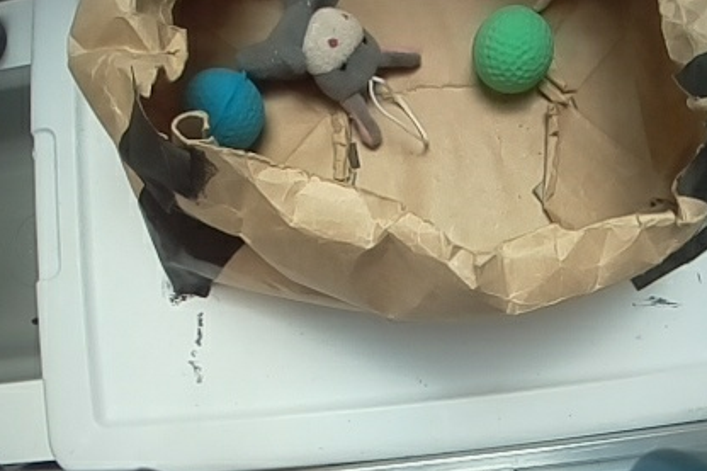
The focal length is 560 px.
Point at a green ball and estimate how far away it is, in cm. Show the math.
Location: (515, 51)
Edges: (513, 5), (513, 92)
Apparent size = 92 - 5 = 87 px
True size ≈ 4.2 cm
Depth = focal length * true size / apparent size = 560 * 4.2 / 87 = 27.0 cm
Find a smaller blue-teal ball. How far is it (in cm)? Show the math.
Location: (225, 104)
Edges: (201, 73), (257, 136)
Apparent size = sqrt((257 - 201)^2 + (136 - 73)^2) = 84 px
True size ≈ 3.9 cm
Depth = focal length * true size / apparent size = 560 * 3.9 / 84 = 26.0 cm
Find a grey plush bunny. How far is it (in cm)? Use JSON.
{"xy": [316, 43], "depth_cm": 26.1}
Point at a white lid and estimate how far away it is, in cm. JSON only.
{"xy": [383, 383], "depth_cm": 27.8}
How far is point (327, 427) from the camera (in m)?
0.276
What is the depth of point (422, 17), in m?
0.296
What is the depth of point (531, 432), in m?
0.274
